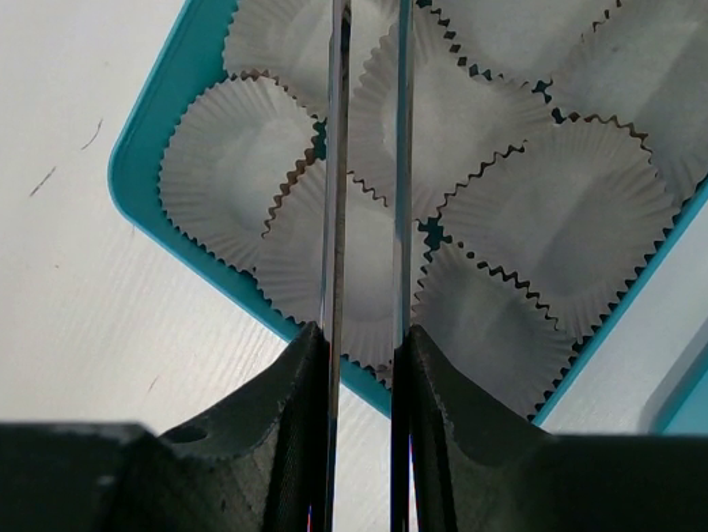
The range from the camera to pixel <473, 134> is 0.210 m.
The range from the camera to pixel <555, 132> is 0.185 m.
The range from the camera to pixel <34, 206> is 0.297 m.
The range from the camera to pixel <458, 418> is 0.084 m.
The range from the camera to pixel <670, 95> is 0.185 m.
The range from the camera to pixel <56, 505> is 0.032 m.
